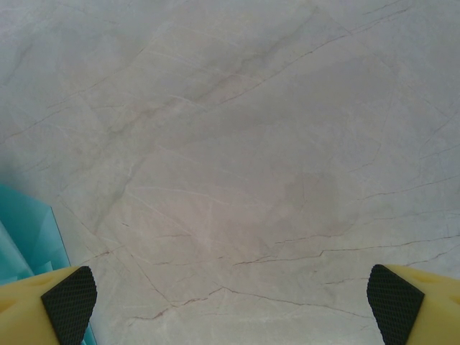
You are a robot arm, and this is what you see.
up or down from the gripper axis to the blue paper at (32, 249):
down
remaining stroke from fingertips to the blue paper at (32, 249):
9.2cm
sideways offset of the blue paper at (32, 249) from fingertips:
14.6cm to the left
